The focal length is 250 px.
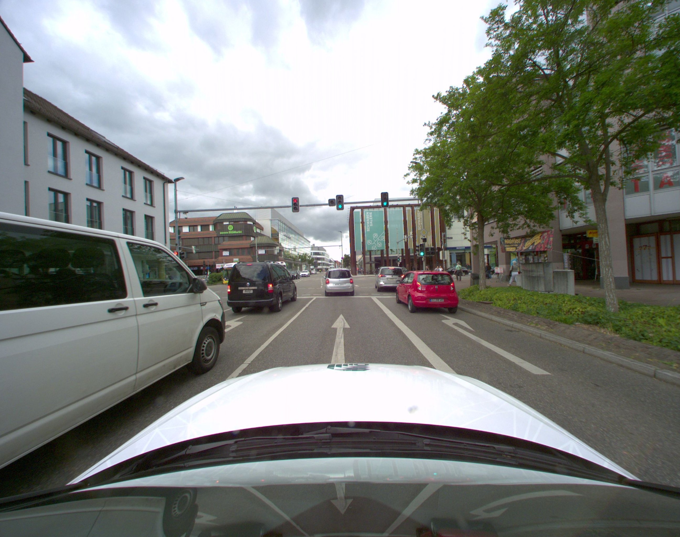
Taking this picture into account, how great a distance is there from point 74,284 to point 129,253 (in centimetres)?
53

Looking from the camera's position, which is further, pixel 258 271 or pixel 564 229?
pixel 564 229

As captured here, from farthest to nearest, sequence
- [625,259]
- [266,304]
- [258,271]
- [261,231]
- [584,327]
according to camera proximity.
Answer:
1. [261,231]
2. [625,259]
3. [258,271]
4. [266,304]
5. [584,327]

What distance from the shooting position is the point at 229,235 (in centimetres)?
6128

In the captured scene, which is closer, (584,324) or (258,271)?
(584,324)

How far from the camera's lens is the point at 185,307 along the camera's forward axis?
3327 mm

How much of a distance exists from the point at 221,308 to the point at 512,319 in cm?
721

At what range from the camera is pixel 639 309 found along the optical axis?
5.24m

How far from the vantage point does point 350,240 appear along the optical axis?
58.0 m

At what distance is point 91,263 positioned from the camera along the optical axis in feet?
8.00

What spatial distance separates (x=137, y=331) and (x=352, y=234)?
45626 millimetres

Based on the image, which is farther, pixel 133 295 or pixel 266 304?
pixel 266 304

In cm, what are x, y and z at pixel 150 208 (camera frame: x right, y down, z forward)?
(-1672, -494, 2188)

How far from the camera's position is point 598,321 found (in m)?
5.50

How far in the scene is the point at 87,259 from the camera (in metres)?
2.47

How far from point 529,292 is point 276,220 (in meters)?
73.6

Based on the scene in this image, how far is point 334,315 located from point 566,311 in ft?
20.2

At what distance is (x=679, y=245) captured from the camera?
12268 millimetres

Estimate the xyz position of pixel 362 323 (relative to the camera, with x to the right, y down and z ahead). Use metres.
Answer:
(0.50, 1.58, 7.18)

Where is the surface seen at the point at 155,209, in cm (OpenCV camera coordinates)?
(-1673, -503, 2250)

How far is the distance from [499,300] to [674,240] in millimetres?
11471

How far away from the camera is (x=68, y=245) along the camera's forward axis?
229 cm

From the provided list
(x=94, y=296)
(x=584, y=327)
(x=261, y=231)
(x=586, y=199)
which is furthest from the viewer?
(x=261, y=231)
